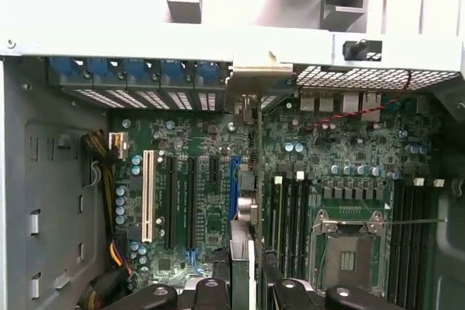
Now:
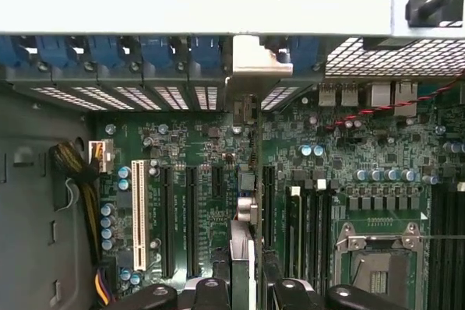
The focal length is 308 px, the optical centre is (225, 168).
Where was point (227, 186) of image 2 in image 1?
[222, 175]
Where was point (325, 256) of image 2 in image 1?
[303, 237]
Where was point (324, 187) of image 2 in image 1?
[302, 178]
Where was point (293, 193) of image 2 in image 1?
[276, 182]
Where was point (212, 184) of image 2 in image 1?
[209, 173]
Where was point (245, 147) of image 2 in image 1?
[238, 143]
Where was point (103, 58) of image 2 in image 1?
[133, 70]
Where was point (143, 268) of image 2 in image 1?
[150, 240]
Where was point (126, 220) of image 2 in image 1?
[136, 200]
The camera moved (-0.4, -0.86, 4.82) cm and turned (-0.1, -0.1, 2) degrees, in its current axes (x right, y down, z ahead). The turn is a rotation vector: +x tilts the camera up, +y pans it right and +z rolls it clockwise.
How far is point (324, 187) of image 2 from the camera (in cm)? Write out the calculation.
In image 1: (302, 178)
Lens distortion: small
Without the rotation = (302, 178) rotated by (0.1, 0.1, -2) degrees = (303, 175)
Parallax in x = 303 - 324 = -21 px
Pixels from centre = 303 - 225 = 78 px
Depth = (focal length * move right - pixels from centre * move ahead) / parallax = (308 * (-0.4) - 78 * 4.82) / (-21) = (-123.2 - 375.96) / (-21) = -499.16 / (-21) = 23.8 cm
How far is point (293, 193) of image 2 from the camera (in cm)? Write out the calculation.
In image 1: (276, 182)
Lens distortion: small
Without the rotation = (276, 182) rotated by (0.1, 0.1, -2) degrees = (277, 180)
Parallax in x = 277 - 293 = -16 px
Pixels from centre = 277 - 225 = 52 px
Depth = (focal length * move right - pixels from centre * move ahead) / parallax = (308 * (-0.4) - 52 * 4.82) / (-16) = (-123.2 - 250.64) / (-16) = -373.84 / (-16) = 23.4 cm
